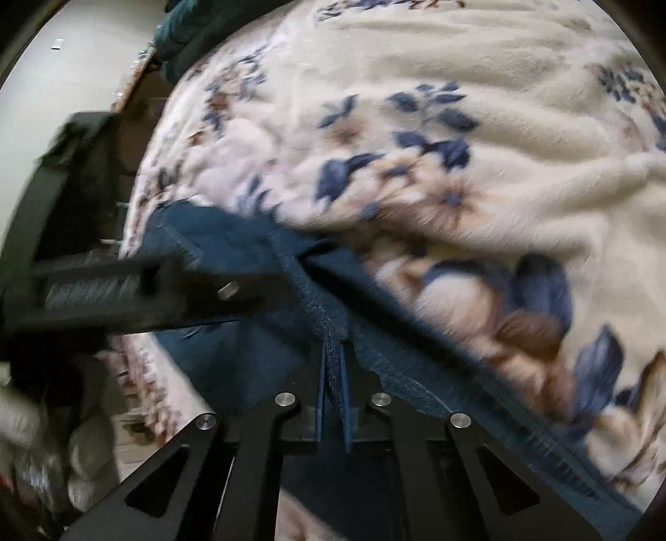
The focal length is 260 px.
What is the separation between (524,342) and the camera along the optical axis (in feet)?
0.329

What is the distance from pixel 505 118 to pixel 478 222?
0.074 meters

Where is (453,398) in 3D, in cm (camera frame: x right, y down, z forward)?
(6.4, 6.0, 11.2)

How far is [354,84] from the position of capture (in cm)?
17.1

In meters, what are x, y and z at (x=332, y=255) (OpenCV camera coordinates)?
(0.002, -0.017, 0.159)

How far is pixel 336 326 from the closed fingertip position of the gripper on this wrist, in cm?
1.8

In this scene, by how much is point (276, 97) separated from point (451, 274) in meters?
0.270

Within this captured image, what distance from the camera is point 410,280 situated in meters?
0.139

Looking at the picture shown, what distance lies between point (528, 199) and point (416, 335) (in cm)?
9.5

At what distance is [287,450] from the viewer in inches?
2.60

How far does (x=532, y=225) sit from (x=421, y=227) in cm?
6.1

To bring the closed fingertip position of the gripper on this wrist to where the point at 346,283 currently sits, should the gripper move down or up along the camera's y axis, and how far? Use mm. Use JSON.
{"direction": "up", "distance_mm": 36}

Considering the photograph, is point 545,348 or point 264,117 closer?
point 545,348

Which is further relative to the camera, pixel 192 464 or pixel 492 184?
pixel 492 184

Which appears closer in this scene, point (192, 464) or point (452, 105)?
point (192, 464)

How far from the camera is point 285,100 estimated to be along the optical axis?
0.225m

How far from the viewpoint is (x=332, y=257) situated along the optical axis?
15.8 cm

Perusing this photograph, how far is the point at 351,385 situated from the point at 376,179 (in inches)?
4.73

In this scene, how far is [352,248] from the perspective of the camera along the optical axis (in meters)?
0.162

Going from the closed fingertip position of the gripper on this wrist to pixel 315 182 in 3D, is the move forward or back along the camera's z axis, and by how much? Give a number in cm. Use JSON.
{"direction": "forward", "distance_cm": 4.8}

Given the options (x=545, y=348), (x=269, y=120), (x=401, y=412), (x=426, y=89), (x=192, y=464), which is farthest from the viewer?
(x=269, y=120)

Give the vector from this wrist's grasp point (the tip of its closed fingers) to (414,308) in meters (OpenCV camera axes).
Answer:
(0.045, -0.022, 0.003)

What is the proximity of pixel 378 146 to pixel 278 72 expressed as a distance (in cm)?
22.8

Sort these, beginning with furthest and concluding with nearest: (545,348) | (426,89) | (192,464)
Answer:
(426,89) > (545,348) > (192,464)

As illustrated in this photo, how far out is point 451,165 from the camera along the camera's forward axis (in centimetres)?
12.4

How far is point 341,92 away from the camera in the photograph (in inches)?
7.07

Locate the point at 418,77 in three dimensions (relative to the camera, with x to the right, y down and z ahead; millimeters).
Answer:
(65, -150, 134)
